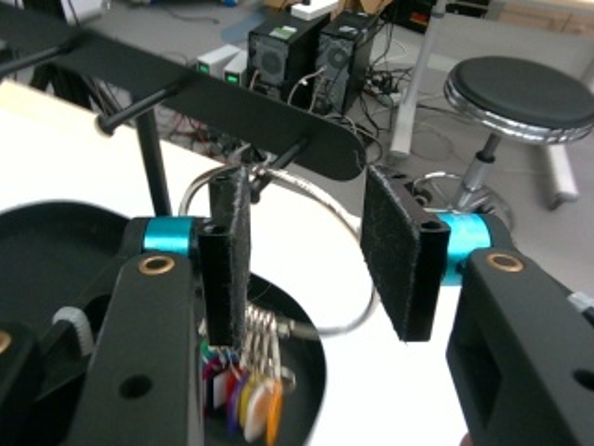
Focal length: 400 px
Q1. Need depth of the point at (585, 32) from the camera. Use cm. Round it.
A1. Looks like 155 centimeters.

Q2. Looking at this photo, would you say the computer towers at (336, 60) is nearer to the camera than the point at (69, 56)? Return a boolean.
A2. False

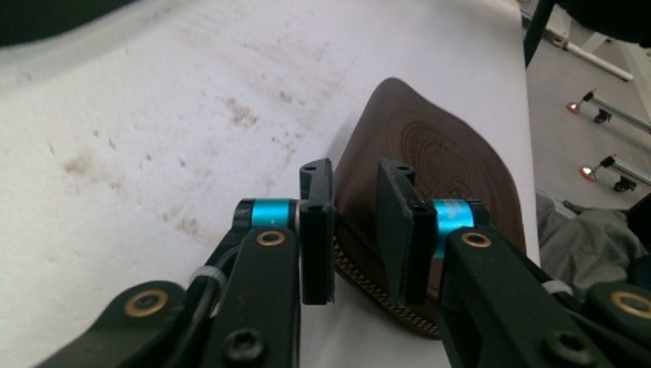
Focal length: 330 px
Q3. Need depth of the point at (467, 301) from the camera. Use cm. Round it.
A3. Looks like 6 centimeters.

Q4. Looking at this photo, would you say the pouch at (436, 154) is nearer to the camera than the point at (278, 32)? Return a boolean.
A4. True

